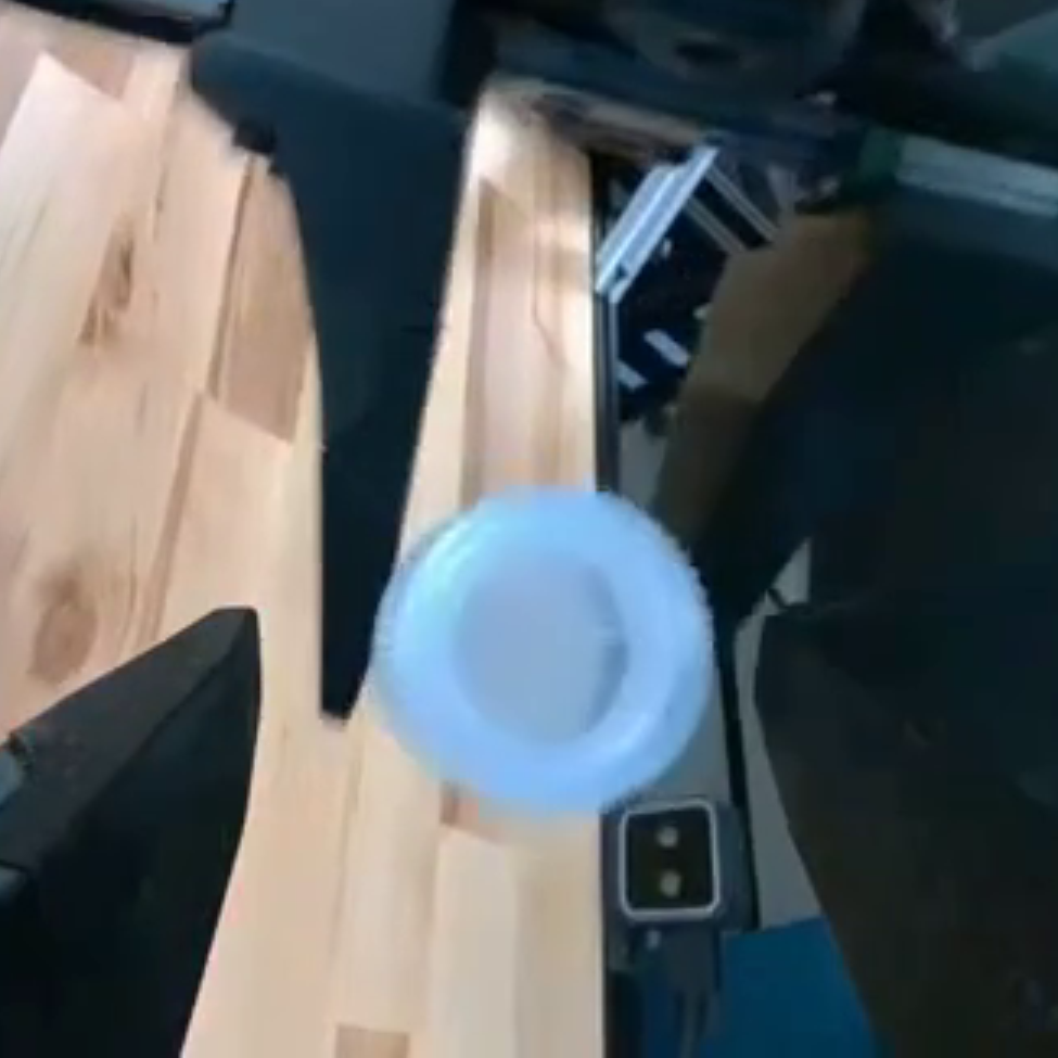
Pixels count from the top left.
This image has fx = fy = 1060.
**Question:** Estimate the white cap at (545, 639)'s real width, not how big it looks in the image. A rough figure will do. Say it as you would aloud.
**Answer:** Three centimetres.

